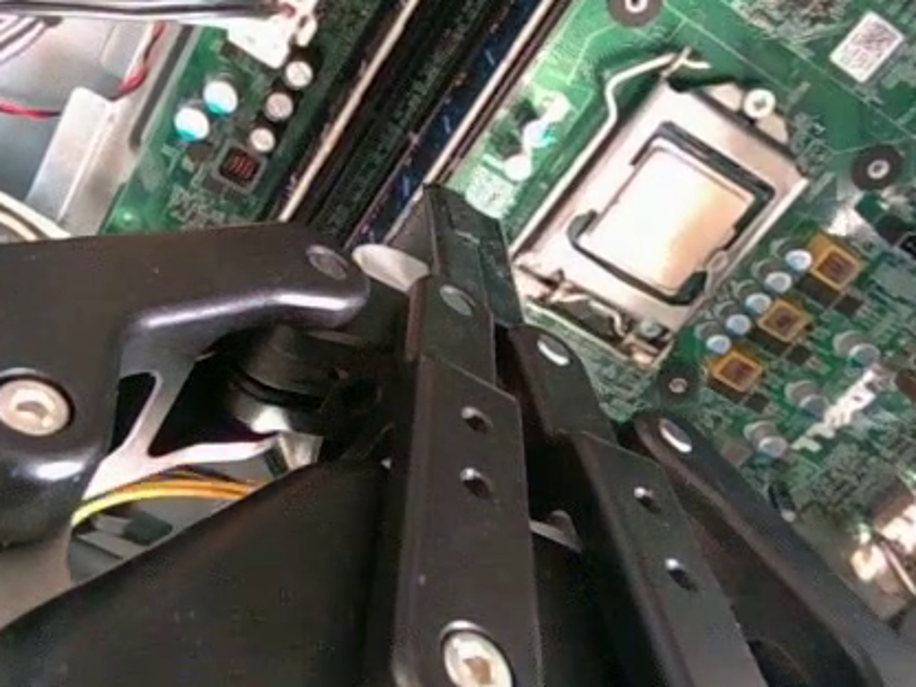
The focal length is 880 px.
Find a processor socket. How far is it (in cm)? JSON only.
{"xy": [674, 194], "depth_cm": 21.0}
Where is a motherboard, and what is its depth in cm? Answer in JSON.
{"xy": [762, 97], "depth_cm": 20.1}
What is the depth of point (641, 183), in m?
0.21
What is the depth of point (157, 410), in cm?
10.3
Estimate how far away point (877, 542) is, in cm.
26.3
